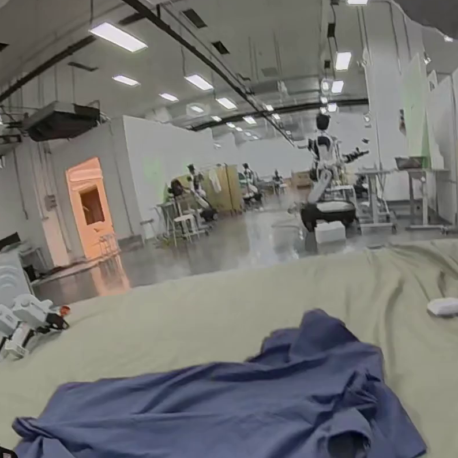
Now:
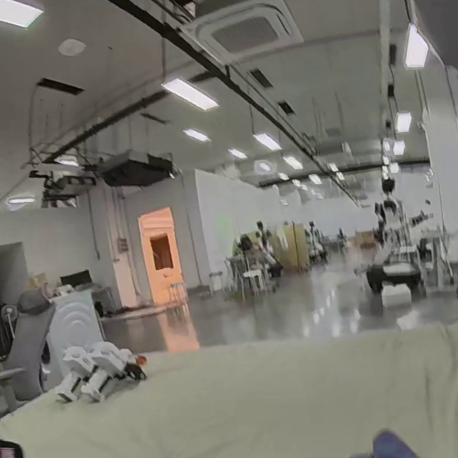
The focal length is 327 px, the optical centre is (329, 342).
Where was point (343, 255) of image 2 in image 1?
[278, 197]
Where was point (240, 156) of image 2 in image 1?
[171, 99]
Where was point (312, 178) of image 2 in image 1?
[246, 119]
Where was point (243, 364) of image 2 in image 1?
[163, 301]
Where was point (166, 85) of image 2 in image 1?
[94, 29]
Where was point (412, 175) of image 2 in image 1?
[350, 115]
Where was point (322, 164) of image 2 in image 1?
[257, 104]
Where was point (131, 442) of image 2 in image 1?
[50, 390]
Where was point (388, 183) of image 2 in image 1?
[322, 119]
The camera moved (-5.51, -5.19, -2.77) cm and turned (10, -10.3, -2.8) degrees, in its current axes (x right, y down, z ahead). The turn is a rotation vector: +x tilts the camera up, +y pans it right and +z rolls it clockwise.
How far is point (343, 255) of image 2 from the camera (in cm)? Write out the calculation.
Same point in image 1: (278, 197)
Lens distortion: too large to triangulate
Depth by eye ~ 751.0 cm
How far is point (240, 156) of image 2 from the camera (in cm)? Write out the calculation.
Same point in image 1: (171, 99)
Lens distortion: too large to triangulate
Depth by eye ~ 711.8 cm
